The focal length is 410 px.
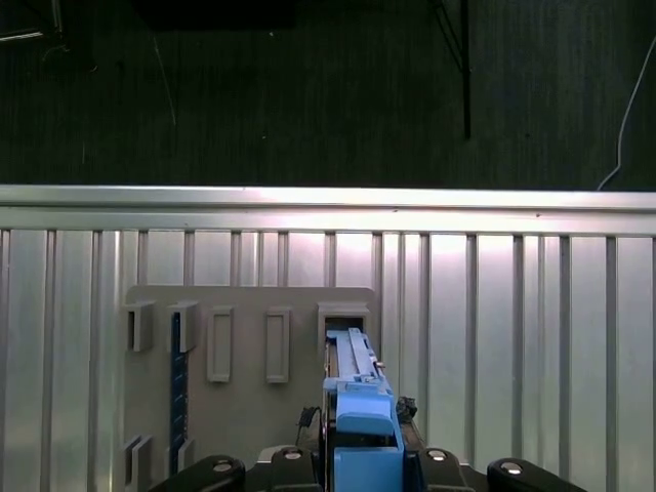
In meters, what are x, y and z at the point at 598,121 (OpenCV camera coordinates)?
(0.722, -0.345, 1.073)

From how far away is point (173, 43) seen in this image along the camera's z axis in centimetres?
110.9

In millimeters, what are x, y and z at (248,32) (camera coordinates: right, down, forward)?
(-217, -596, 1100)

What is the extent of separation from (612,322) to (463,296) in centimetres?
12.9

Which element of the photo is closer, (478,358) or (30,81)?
(478,358)

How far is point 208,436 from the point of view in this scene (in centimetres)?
33.0

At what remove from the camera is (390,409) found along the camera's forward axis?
0.13m

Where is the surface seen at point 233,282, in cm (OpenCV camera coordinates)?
(-7.9, 2.6, 33.6)

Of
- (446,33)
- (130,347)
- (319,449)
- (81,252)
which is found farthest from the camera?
(446,33)

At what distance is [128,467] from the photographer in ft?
1.02

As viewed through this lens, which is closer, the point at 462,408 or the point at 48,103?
the point at 462,408

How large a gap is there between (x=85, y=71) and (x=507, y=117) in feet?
3.83

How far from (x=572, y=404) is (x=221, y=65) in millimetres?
1111

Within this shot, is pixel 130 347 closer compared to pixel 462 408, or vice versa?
pixel 130 347

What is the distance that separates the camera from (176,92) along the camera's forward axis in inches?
43.55

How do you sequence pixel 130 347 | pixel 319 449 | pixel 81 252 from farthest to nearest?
pixel 81 252 > pixel 130 347 > pixel 319 449

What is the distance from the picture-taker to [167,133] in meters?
1.11

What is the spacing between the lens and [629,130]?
1.07m

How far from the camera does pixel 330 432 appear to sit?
132mm

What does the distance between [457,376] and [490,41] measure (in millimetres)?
1044

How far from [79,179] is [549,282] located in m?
1.19

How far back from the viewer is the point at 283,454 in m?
0.11

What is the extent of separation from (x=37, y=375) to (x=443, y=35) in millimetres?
1156
